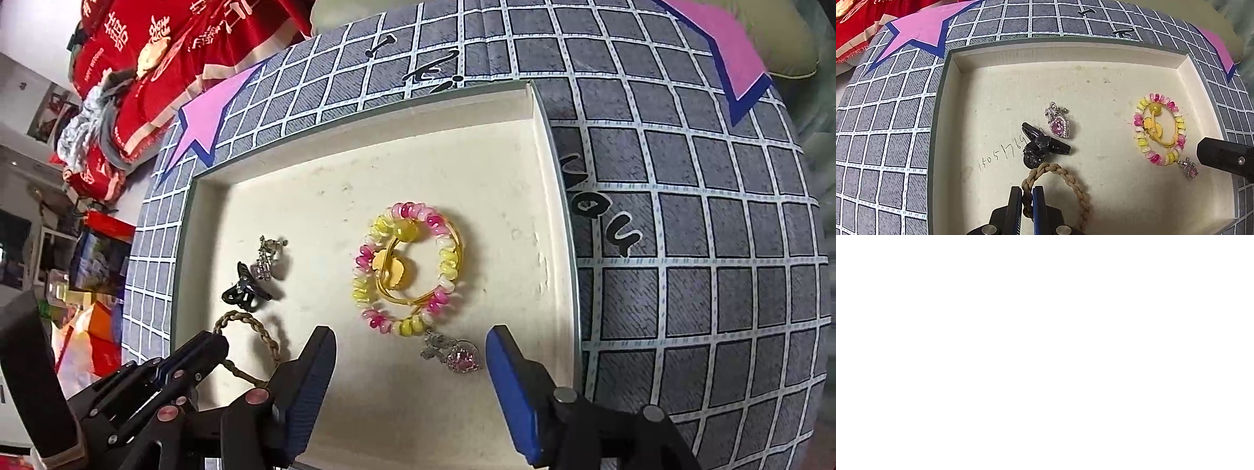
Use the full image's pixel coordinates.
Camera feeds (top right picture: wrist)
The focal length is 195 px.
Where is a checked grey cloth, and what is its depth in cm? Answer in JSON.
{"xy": [878, 154], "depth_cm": 17.2}
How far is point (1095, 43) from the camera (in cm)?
17.3
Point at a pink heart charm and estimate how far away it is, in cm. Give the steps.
Position in the image: (1059, 124)
Edges: (1047, 121), (1067, 118)
Span in the image = sqrt((1067 - 1047)^2 + (121 - 118)^2) = 20 px
True span: about 1.7 cm
Depth = focal length * true span / span in the image = 195 * 1.7 / 20 = 16.6 cm
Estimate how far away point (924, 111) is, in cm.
18.7
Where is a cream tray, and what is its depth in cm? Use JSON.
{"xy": [1089, 84], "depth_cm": 18.5}
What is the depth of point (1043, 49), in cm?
18.0
